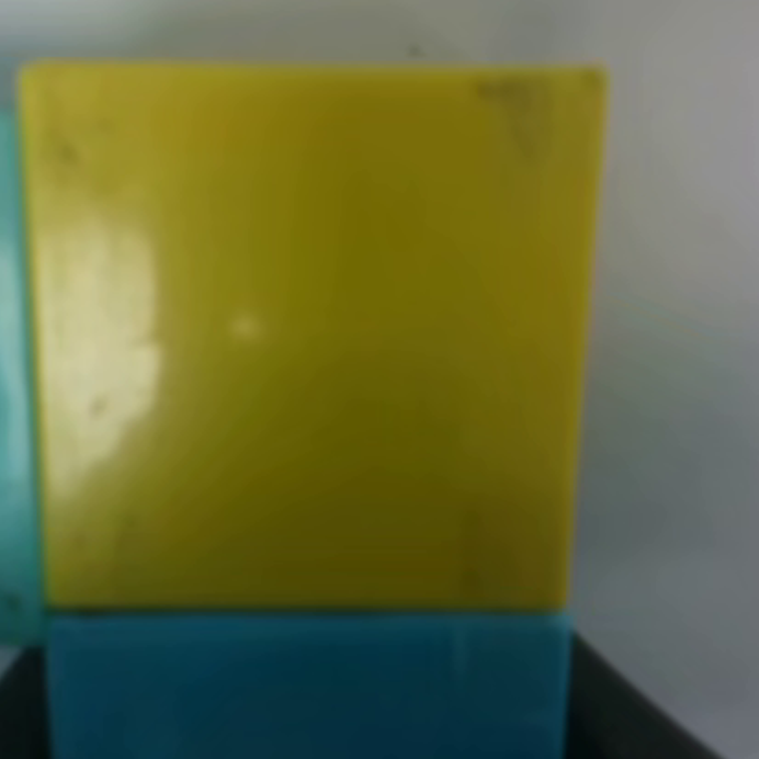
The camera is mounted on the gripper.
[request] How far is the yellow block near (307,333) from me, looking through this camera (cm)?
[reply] Maybe 7.9 centimetres.
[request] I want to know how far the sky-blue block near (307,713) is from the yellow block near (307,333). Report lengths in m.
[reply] The distance is about 0.030 metres.
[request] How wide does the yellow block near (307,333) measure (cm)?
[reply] 3.9 centimetres or so.
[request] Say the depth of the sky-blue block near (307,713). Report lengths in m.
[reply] Roughly 0.086 metres from the viewpoint.
